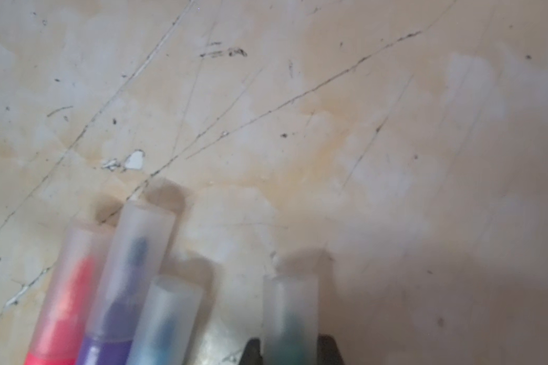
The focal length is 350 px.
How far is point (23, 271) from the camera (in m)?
0.121
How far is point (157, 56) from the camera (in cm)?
12.2
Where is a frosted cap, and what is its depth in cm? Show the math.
Pixel: (138, 246)
Opposite edges: (104, 265), (151, 280)
Size in pixels = sqrt((151 - 104)^2 + (280 - 265)^2) = 49 px
Real size: about 1.4 cm
Distance from the camera = focal length * real size / size in pixels = 350 * 1.4 / 49 = 10.0 cm
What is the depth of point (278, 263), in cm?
10.6
